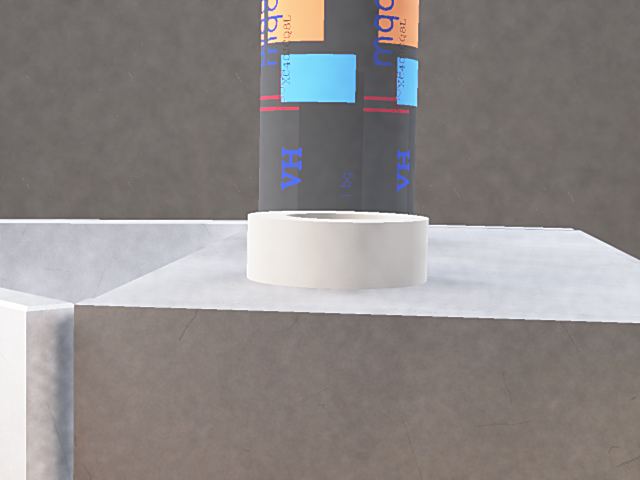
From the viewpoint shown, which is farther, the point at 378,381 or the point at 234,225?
the point at 234,225

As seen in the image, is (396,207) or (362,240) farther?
(396,207)

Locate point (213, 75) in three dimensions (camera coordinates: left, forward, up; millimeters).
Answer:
(325, 3512, 501)

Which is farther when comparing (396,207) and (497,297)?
(396,207)

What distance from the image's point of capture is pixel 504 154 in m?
3.43

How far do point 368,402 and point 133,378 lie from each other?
58mm

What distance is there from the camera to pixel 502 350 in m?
0.27

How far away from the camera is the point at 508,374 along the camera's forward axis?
0.896 ft

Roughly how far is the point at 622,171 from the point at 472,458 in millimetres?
3248

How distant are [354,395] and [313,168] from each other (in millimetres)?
205

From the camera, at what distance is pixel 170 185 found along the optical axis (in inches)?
139.89

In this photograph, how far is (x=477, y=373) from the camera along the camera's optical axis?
0.27 m

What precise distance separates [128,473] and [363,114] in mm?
224

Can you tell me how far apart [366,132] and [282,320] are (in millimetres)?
205

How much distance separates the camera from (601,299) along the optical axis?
315mm

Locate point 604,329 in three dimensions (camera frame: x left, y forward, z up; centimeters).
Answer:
(-6.7, 27.0, -2.1)

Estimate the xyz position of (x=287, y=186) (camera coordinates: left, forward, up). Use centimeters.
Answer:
(1.3, 47.6, 2.2)

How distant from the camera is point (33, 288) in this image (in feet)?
1.91

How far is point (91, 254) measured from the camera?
0.59m

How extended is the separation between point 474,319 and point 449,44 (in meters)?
3.23

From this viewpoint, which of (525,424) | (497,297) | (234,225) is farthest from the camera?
(234,225)

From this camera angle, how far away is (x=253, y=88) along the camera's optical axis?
11.488 feet

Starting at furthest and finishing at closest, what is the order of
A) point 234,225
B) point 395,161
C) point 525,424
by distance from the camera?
point 234,225 → point 395,161 → point 525,424
